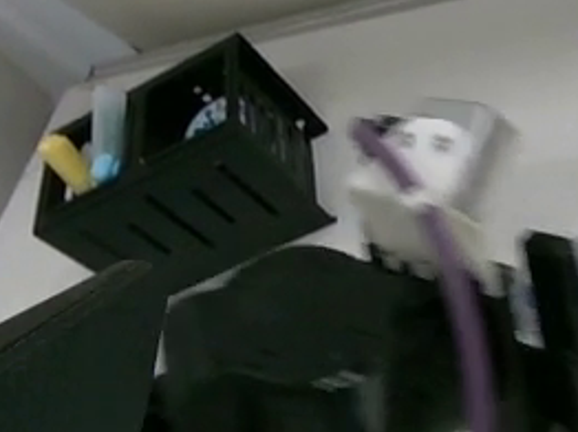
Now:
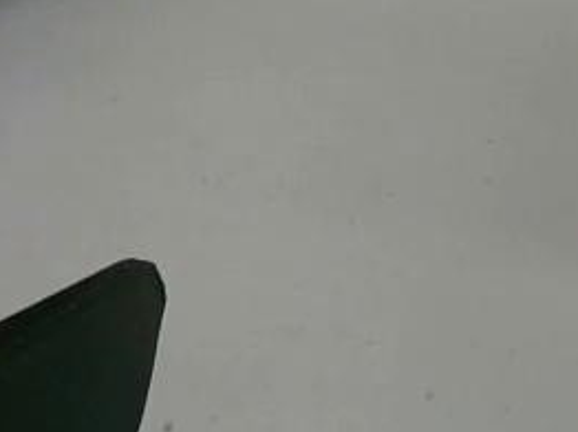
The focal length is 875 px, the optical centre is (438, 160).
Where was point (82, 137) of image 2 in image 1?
hidden
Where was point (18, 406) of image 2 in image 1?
on the gripper
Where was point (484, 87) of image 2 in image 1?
hidden
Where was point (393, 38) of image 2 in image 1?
hidden
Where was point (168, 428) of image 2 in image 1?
out of view
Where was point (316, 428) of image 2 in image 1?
out of view
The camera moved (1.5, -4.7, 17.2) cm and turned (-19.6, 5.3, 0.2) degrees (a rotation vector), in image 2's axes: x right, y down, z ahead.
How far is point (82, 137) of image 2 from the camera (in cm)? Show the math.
Match in image 1: hidden, so can't triangulate
Depth: about 45.9 cm
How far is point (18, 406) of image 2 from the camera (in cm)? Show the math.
Match in image 1: it moves with the camera, so can't triangulate
Depth: about 9.9 cm
